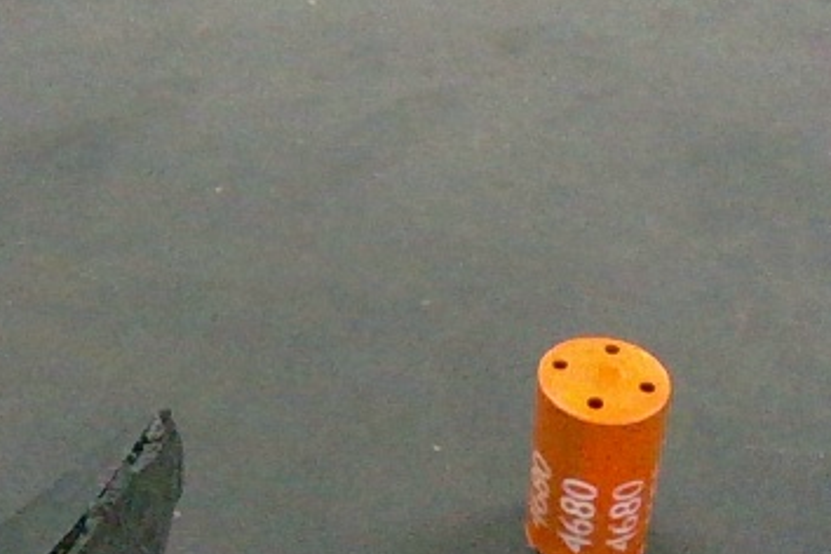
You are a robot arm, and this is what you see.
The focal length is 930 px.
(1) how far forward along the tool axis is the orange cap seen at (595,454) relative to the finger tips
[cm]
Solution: 15.2 centimeters
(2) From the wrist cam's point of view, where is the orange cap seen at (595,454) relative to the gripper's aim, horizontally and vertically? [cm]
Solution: right 3.6 centimeters, down 14.8 centimeters
